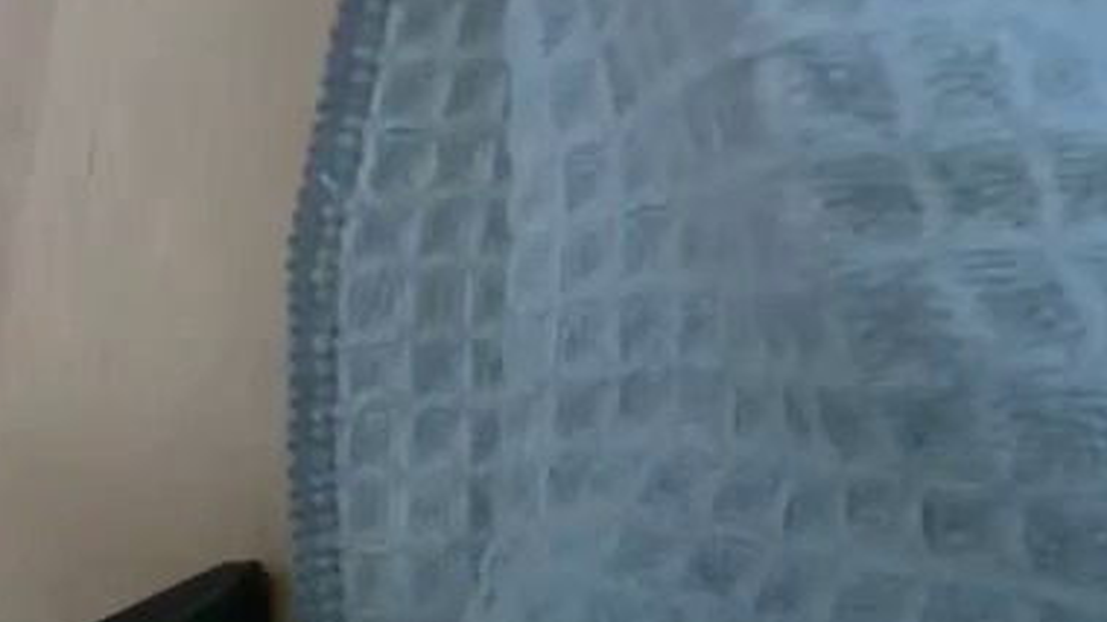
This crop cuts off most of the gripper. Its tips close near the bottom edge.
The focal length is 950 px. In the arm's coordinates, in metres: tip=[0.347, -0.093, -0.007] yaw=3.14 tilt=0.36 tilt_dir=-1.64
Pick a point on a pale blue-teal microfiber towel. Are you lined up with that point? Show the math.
Pale blue-teal microfiber towel: pixel (772, 229)
Where the gripper would land: (597, 617)
Gap right in the picture ≈ 0.009 m
Gap up in the picture ≈ 0.035 m
Picture right, in the arm's axes = (cos(yaw), sin(yaw)) = (cos(3.14), sin(3.14)) = (-1.000, 0.002)
Picture up, in the arm's axes = (-sin(yaw), cos(yaw)) = (-0.002, -1.000)
Move = gap right × picture right + gap up × picture up = 0.009 × (-1.000, 0.002) + 0.035 × (-0.002, -1.000) = (-0.009, -0.035) m
Target = tip + move = (0.347, -0.093) + (-0.009, -0.035) = (0.338, -0.128) m
Length of the move = √((-0.009)² + (-0.035)²) = 0.036 m
Lined up (within 0.02 m)? 0.036 ≥ 0.02, so no
